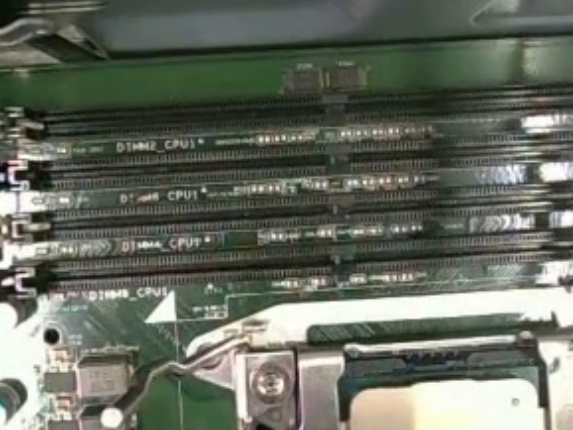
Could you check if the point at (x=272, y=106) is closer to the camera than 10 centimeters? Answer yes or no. no
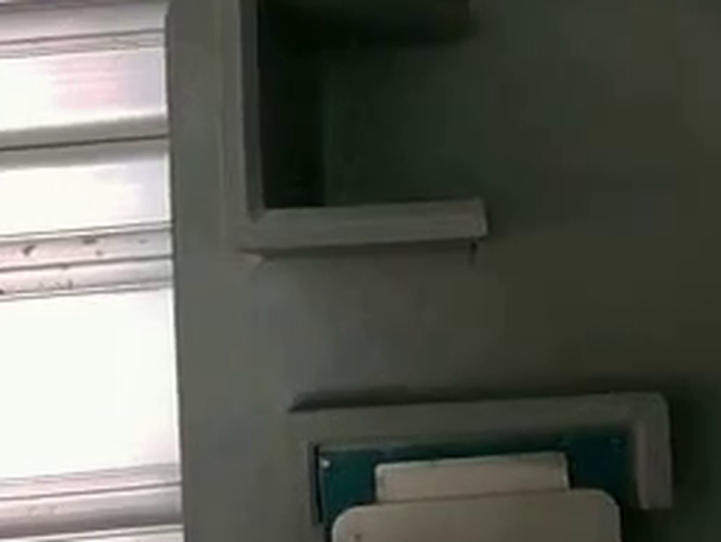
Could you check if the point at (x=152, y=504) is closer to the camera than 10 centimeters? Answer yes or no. no
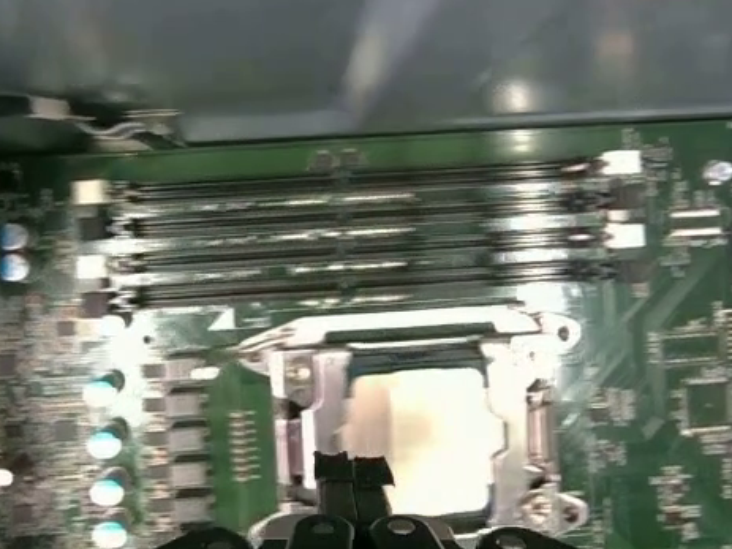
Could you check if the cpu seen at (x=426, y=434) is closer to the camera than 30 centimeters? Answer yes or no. yes
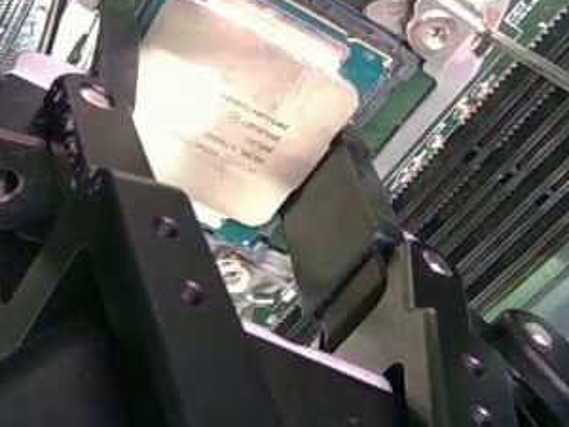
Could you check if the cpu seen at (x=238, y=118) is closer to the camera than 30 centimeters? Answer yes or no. yes
